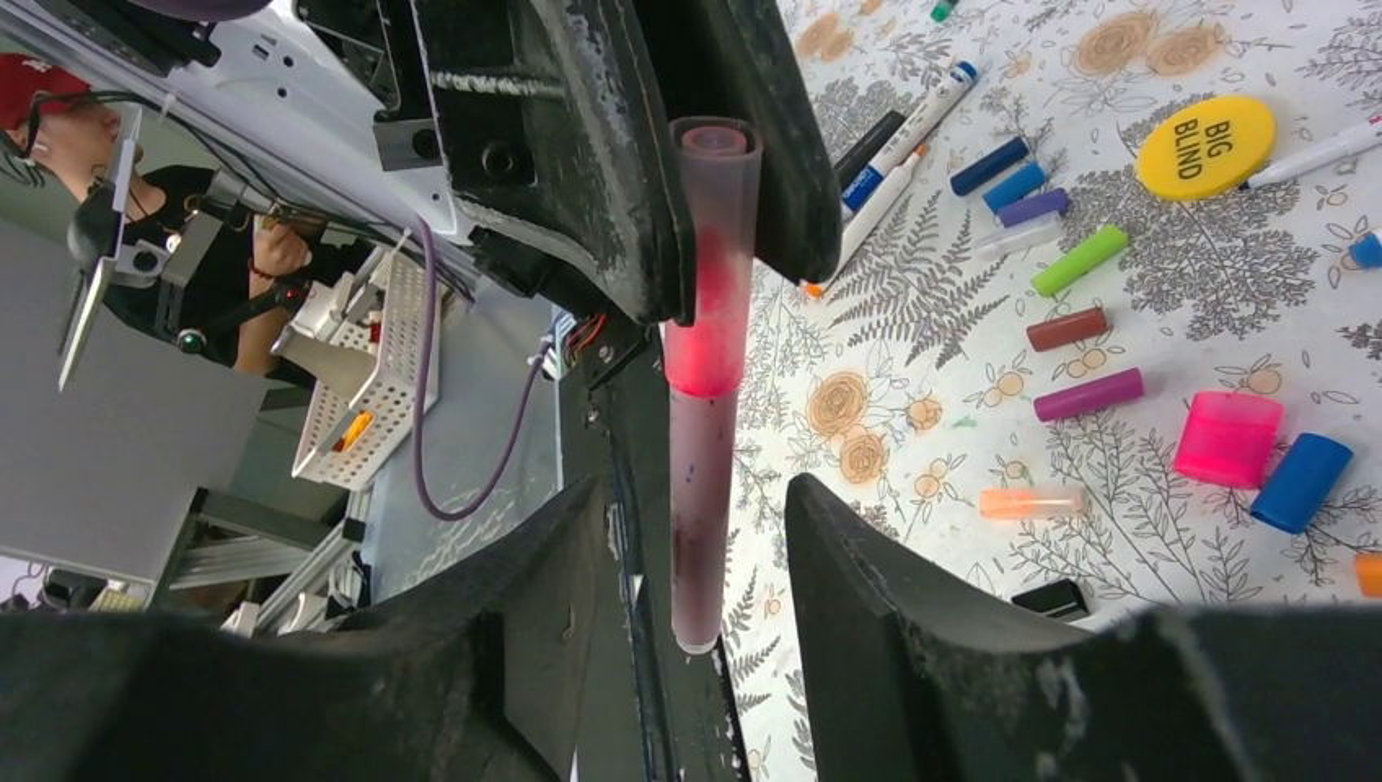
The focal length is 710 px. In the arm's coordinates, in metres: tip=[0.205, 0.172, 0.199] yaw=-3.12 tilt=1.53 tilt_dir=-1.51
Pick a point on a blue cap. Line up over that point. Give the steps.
Blue cap: at (1298, 487)
Going straight down, the gripper lands at: (1058, 671)
Offset right in the image ≈ 0.093 m
Offset up in the image ≈ 0.036 m
Image right, in the arm's axes = (cos(yaw), sin(yaw)) = (cos(-3.12), sin(-3.12)) = (-1.000, -0.022)
Image up, in the arm's axes = (-sin(yaw), cos(yaw)) = (0.022, -1.000)
Move = offset right × image right + offset up × image up = 0.093 × (-1.000, -0.022) + 0.036 × (0.022, -1.000) = (-0.092, -0.038) m
Goal = tip + move = (0.205, 0.172) + (-0.092, -0.038) = (0.113, 0.134) m
Distance to move = √((-0.092)² + (-0.038)²) = 0.100 m
Lined up to begin with (within 0.02 m)? 0.100 ≥ 0.02, so no
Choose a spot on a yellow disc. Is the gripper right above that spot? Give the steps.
Yellow disc: at (1206, 147)
Going straight down, the gripper lands at: (1058, 671)
Offset right in the image ≈ 0.126 m
Offset up in the image ≈ 0.193 m
Image right, in the arm's axes = (cos(yaw), sin(yaw)) = (cos(-3.12), sin(-3.12)) = (-1.000, -0.022)
Image up, in the arm's axes = (-sin(yaw), cos(yaw)) = (0.022, -1.000)
Move = offset right × image right + offset up × image up = 0.126 × (-1.000, -0.022) + 0.193 × (0.022, -1.000) = (-0.122, -0.196) m
Goal = tip + move = (0.205, 0.172) + (-0.122, -0.196) = (0.083, -0.024) m
Distance to move = √((-0.122)² + (-0.196)²) = 0.231 m
Lined up (within 0.02 m)? 0.231 ≥ 0.02, so no
